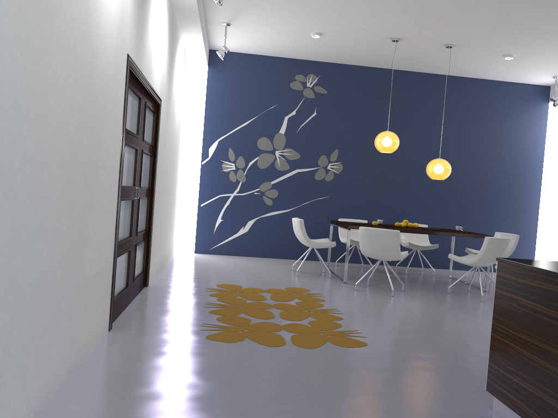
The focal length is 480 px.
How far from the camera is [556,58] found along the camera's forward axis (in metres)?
7.31

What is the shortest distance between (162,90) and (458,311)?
404cm

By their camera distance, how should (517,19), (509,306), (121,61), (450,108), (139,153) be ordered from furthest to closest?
1. (450,108)
2. (517,19)
3. (139,153)
4. (121,61)
5. (509,306)

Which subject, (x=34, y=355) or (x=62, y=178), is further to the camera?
(x=62, y=178)

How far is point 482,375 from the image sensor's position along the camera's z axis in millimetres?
3272

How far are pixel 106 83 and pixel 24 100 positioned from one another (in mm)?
1219

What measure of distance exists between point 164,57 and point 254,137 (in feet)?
10.5

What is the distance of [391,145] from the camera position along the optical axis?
6878 millimetres

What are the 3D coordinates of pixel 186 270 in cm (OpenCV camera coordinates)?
(-125, 83, 652)

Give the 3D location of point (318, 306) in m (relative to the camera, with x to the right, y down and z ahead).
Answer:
(0.41, 1.00, 4.98)

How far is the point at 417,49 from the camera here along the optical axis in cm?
738

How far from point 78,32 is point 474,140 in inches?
308

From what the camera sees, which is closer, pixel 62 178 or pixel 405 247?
pixel 62 178

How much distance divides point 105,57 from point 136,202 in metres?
1.71

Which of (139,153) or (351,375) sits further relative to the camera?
(139,153)

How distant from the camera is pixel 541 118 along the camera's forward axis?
8.89 metres

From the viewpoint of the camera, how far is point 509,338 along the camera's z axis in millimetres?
2572

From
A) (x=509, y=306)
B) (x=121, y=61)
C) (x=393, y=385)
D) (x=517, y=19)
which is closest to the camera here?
(x=509, y=306)

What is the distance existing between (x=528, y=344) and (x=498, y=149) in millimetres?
7203

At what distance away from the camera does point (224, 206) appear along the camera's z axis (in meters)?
8.35

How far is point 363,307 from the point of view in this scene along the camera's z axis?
508 cm

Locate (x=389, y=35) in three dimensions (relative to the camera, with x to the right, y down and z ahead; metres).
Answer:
(1.57, -2.47, 6.88)

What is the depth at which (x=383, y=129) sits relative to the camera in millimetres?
8586
